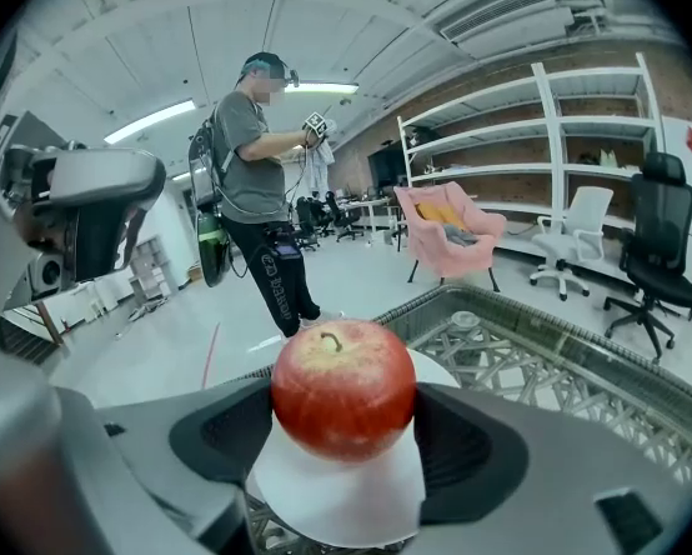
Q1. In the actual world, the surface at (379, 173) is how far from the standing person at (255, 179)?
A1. 10.8 ft

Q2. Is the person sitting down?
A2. No, they are standing.

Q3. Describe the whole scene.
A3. A gripper holds a red apple above a white surface by a glass-topped woven table in a bright indoor room. Behind it, someone in a cap and backpack looks at a device in their hands. A padded armchair, office chairs and mostly empty white shelves stand against a brick wall.

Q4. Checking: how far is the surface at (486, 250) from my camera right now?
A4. 3.5 ft

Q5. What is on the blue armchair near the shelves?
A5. The armchair is pink, not blue; it holds yellow and grey cushions or cloths.

